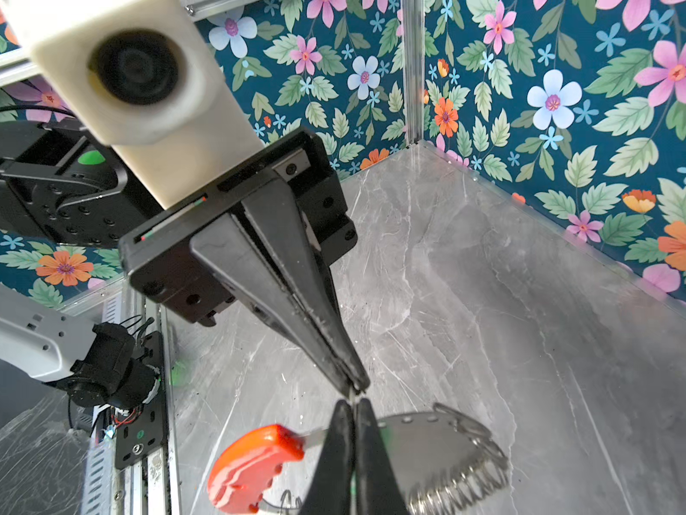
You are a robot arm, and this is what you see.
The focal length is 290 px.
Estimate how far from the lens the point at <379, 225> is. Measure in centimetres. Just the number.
62.1
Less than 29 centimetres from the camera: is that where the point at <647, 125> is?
no
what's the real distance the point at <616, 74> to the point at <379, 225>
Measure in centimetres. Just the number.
41.7
